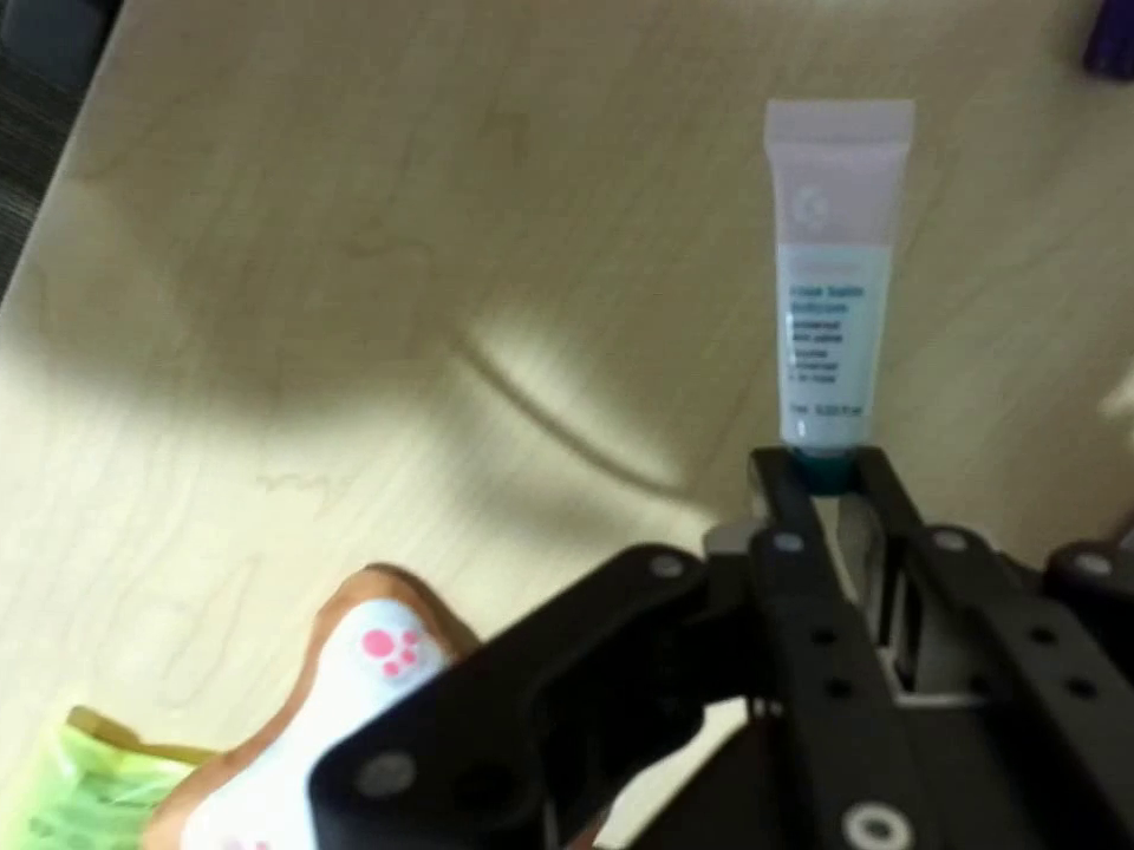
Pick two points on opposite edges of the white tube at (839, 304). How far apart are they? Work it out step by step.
True span ≈ 6.0 cm
Edge pixels: (839, 102), (839, 449)
Span in the image = 449 - 102 = 347 px
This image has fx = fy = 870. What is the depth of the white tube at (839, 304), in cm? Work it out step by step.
Distance from the camera = focal length * true span / span in the image = 870 * 6.0 / 347 = 15.0 cm
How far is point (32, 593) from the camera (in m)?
0.285
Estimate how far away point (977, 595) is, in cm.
11.3
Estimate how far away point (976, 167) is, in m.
0.252
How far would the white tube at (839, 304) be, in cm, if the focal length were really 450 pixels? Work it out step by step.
Distance from the camera = focal length * true span / span in the image = 450 * 6.0 / 347 = 7.8 cm
